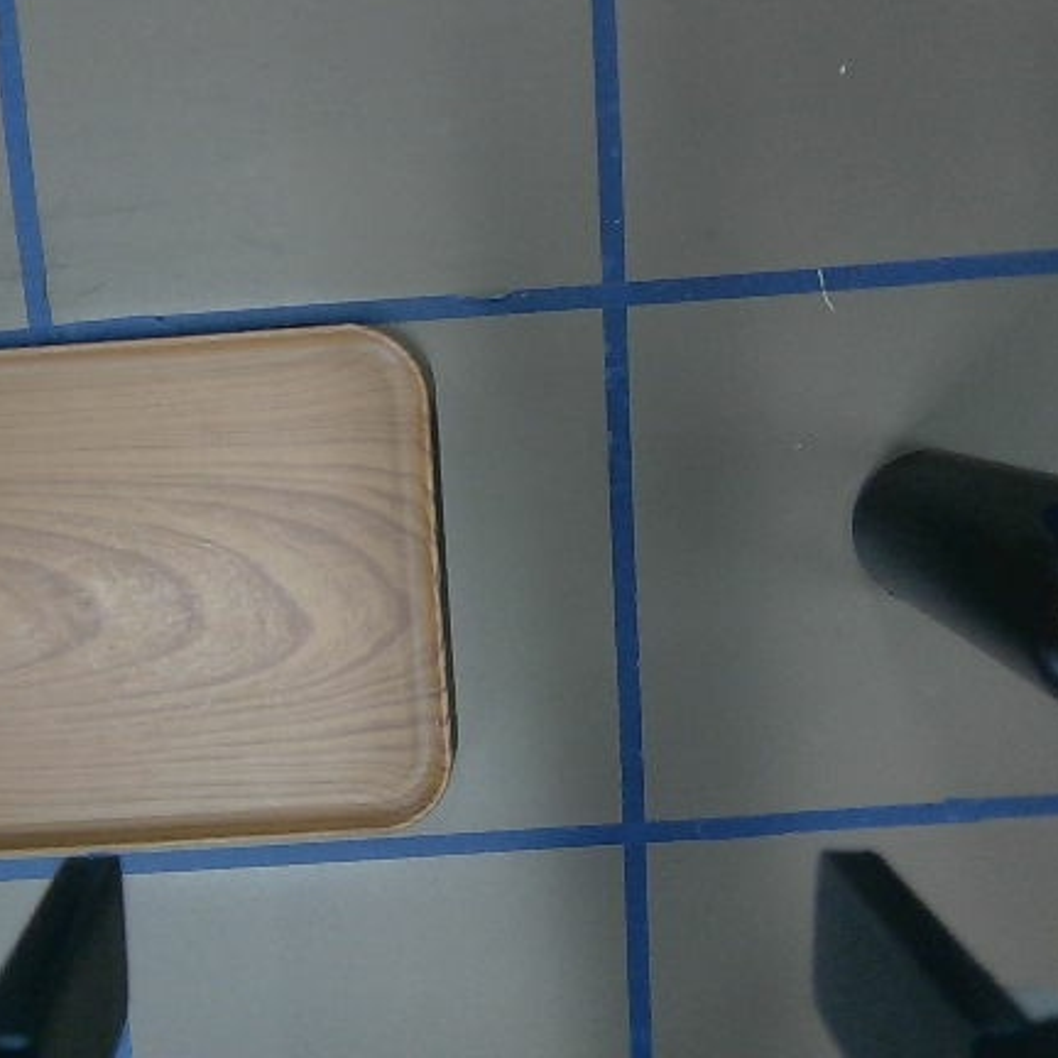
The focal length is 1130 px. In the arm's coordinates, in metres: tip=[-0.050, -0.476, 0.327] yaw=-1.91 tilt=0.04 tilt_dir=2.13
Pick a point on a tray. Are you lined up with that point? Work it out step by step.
Tray: pixel (99, 593)
Where the gripper would land: (422, 502)
Gap right in the image ≈ -0.142 m
Gap up in the image ≈ -0.039 m
Image right, in the arm's axes = (cos(yaw), sin(yaw)) = (cos(-1.91), sin(-1.91)) = (-0.333, -0.943)
Image up, in the arm's axes = (-sin(yaw), cos(yaw)) = (0.943, -0.333)
Move = gap right × image right + gap up × image up = -0.142 × (-0.333, -0.943) + (-0.039) × (0.943, -0.333) = (0.011, 0.147) m
Target = tip + move = (-0.050, -0.476) + (0.011, 0.147) = (-0.039, -0.329) m
Distance to move = √(0.011² + 0.147²) = 0.147 m
Lined up (within 0.02 m)? 0.147 ≥ 0.02, so no
